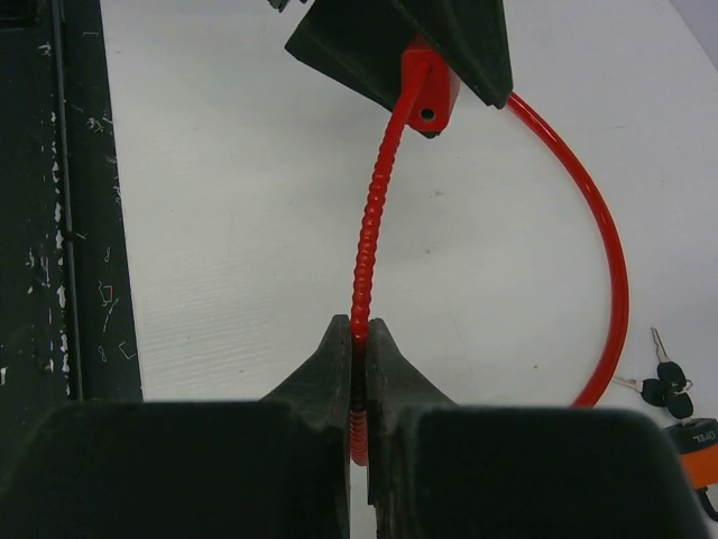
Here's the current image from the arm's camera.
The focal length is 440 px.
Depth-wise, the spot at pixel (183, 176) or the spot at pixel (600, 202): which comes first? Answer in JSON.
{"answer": "spot at pixel (183, 176)"}

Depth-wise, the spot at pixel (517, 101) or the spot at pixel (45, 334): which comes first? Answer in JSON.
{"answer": "spot at pixel (45, 334)"}

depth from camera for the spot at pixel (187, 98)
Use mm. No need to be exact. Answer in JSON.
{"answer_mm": 396}

